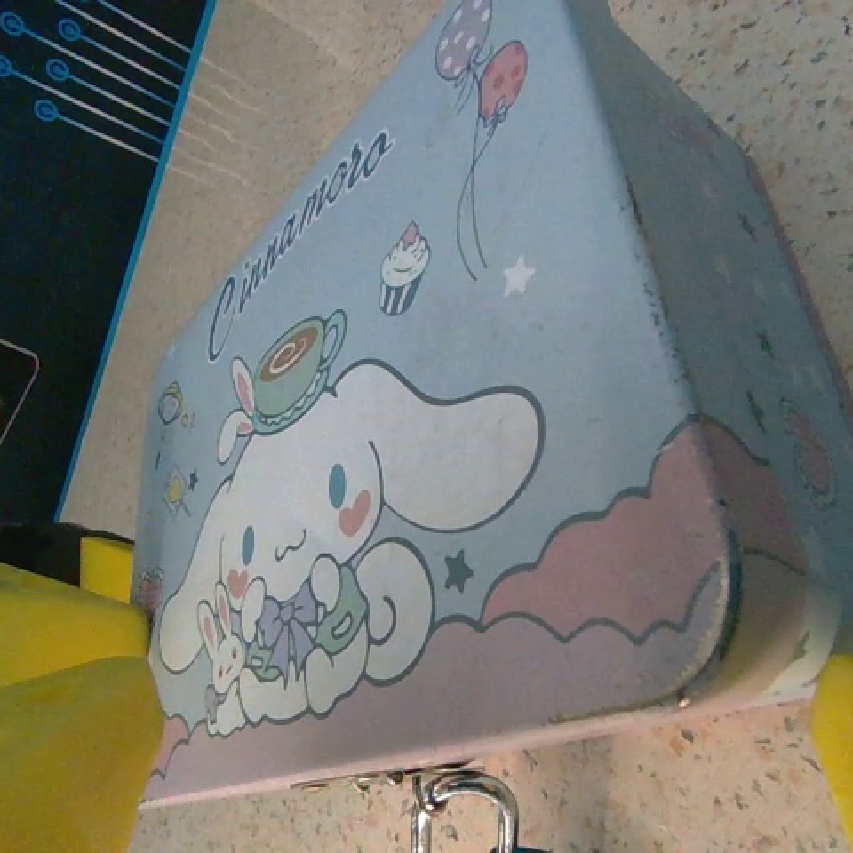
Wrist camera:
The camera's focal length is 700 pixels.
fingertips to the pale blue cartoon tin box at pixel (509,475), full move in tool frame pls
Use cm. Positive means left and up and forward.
-0.3, 2.7, 1.1
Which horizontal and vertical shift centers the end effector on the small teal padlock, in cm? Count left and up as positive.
0.3, -4.5
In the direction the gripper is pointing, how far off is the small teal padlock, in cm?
2.0
